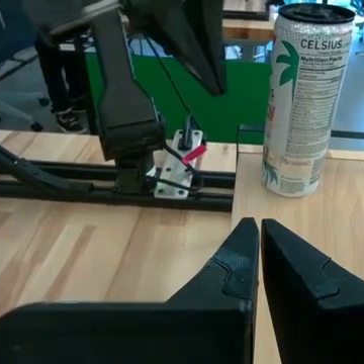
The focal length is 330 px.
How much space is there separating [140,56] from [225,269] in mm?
1378

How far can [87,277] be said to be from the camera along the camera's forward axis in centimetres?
43.1

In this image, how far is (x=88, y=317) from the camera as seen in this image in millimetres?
36

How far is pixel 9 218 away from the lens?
0.53 meters

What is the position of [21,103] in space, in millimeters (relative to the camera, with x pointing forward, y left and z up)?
(2620, 1169, 577)

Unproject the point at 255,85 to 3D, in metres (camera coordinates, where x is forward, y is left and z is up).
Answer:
(1.375, -0.313, 0.412)

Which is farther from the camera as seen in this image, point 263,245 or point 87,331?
point 263,245

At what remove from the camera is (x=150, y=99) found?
44.2cm

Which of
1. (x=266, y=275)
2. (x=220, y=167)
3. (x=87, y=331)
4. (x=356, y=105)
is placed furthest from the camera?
(x=356, y=105)

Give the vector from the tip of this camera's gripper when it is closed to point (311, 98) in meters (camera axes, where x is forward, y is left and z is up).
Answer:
(0.121, -0.065, 0.078)

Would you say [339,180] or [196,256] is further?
[196,256]

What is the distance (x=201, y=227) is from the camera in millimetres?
479

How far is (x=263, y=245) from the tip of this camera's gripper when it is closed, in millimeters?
15

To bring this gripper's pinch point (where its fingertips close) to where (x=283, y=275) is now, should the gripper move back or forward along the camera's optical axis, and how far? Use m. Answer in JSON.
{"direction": "back", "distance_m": 0.033}

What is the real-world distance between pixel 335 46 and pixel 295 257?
19.2cm

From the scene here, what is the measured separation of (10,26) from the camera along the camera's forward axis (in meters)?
2.51

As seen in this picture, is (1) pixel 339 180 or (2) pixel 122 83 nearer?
(1) pixel 339 180

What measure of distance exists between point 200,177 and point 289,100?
0.30 m

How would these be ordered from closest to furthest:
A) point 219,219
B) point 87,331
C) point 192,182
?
point 87,331, point 219,219, point 192,182

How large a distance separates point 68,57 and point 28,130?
71.9cm

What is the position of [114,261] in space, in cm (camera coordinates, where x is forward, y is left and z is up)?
(44.6, 8.5, -10.3)

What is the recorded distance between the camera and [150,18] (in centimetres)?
21.0

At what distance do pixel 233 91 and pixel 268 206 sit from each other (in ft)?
3.89

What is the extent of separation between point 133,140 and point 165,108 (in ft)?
3.35

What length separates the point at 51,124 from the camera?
2338 mm

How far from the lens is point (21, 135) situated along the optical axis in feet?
2.35

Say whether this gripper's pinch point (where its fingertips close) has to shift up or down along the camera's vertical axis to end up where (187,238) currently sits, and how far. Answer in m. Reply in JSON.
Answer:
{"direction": "down", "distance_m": 0.060}
